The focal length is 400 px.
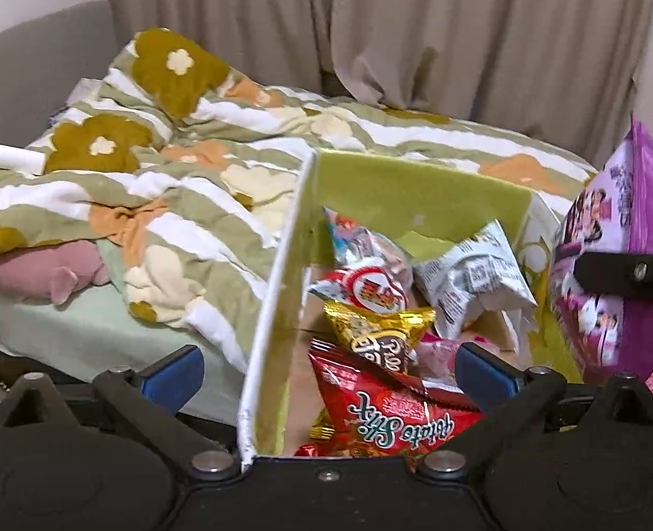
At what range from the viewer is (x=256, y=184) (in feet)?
2.719

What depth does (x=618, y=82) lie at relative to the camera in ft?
3.600

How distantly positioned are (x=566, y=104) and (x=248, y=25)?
4.060ft

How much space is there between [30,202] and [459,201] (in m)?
0.690

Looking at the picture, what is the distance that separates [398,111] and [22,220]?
3.850 ft

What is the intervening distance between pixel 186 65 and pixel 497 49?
107.4 cm

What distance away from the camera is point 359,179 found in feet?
1.227

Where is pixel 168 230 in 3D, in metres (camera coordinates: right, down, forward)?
(-0.276, -0.061, 0.650)

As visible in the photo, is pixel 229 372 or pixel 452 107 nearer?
pixel 229 372

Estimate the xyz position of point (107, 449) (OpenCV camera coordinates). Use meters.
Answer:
(-0.039, 0.033, 0.057)

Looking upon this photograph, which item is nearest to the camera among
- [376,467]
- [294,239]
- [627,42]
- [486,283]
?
[376,467]

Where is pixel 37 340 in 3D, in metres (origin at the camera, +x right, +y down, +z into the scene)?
(-0.578, 0.153, 0.624)

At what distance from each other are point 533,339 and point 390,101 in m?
1.155

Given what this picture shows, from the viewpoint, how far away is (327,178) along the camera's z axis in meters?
0.372

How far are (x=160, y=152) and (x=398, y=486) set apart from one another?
1.016 meters

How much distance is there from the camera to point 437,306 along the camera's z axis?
1.138ft

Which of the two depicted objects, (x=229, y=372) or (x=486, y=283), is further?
(x=229, y=372)

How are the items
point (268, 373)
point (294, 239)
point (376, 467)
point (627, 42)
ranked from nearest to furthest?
point (376, 467)
point (268, 373)
point (294, 239)
point (627, 42)

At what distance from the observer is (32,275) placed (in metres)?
0.557

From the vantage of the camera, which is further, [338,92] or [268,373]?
[338,92]

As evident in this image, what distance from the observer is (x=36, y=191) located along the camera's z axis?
0.576 metres

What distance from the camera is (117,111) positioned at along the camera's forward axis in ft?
2.944

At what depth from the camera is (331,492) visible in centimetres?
5.5
